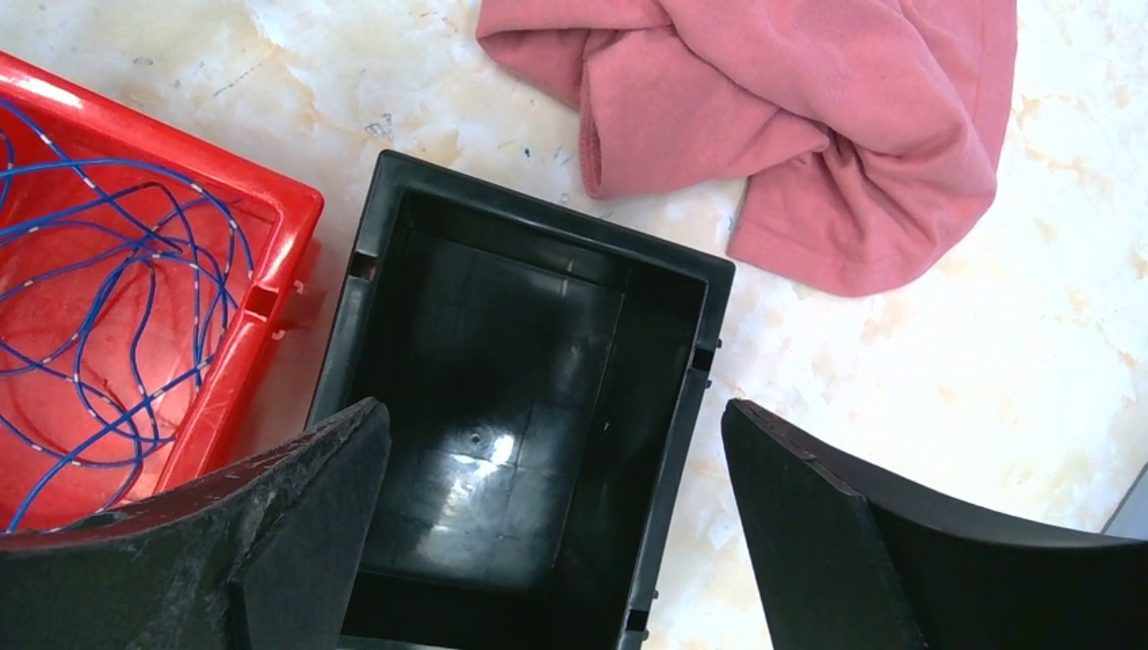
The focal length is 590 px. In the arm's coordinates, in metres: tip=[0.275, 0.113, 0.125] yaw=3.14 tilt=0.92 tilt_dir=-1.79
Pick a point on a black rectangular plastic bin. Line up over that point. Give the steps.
Black rectangular plastic bin: pixel (528, 321)
Going straight down, the gripper lands at: (493, 380)
Offset right in the picture ≈ 0.015 m
Offset up in the picture ≈ 0.026 m
Picture right, in the arm's axes = (cos(yaw), sin(yaw)) = (cos(3.14), sin(3.14)) = (-1.000, 0.002)
Picture up, in the arm's axes = (-sin(yaw), cos(yaw)) = (-0.002, -1.000)
Move = offset right × picture right + offset up × picture up = 0.015 × (-1.000, 0.002) + 0.026 × (-0.002, -1.000) = (-0.015, -0.026) m
New position = tip + move = (0.275, 0.113) + (-0.015, -0.026) = (0.260, 0.087) m
Distance to move = √((-0.015)² + (-0.026)²) = 0.030 m
Already lined up (within 0.02 m)? 0.030 ≥ 0.02, so no
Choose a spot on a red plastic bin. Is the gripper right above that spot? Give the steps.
Red plastic bin: pixel (94, 127)
Going straight down, the gripper lands at: (493, 380)
Offset right in the picture ≈ -0.116 m
Offset up in the picture ≈ 0.072 m
Picture right, in the arm's axes = (cos(yaw), sin(yaw)) = (cos(3.14), sin(3.14)) = (-1.000, 0.002)
Picture up, in the arm's axes = (-sin(yaw), cos(yaw)) = (-0.002, -1.000)
Move = offset right × picture right + offset up × picture up = -0.116 × (-1.000, 0.002) + 0.072 × (-0.002, -1.000) = (0.116, -0.072) m
New position = tip + move = (0.275, 0.113) + (0.116, -0.072) = (0.391, 0.041) m
Distance to move = √(0.116² + (-0.072)²) = 0.137 m
Lined up (within 0.02 m)? 0.137 ≥ 0.02, so no
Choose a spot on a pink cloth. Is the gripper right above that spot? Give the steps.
Pink cloth: pixel (830, 98)
Going straight down, the gripper lands at: (493, 380)
Offset right in the picture ≈ 0.131 m
Offset up in the picture ≈ 0.118 m
Picture right, in the arm's axes = (cos(yaw), sin(yaw)) = (cos(3.14), sin(3.14)) = (-1.000, 0.002)
Picture up, in the arm's axes = (-sin(yaw), cos(yaw)) = (-0.002, -1.000)
Move = offset right × picture right + offset up × picture up = 0.131 × (-1.000, 0.002) + 0.118 × (-0.002, -1.000) = (-0.131, -0.118) m
New position = tip + move = (0.275, 0.113) + (-0.131, -0.118) = (0.144, -0.005) m
Distance to move = √((-0.131)² + (-0.118)²) = 0.176 m
Lined up (within 0.02 m)? 0.176 ≥ 0.02, so no
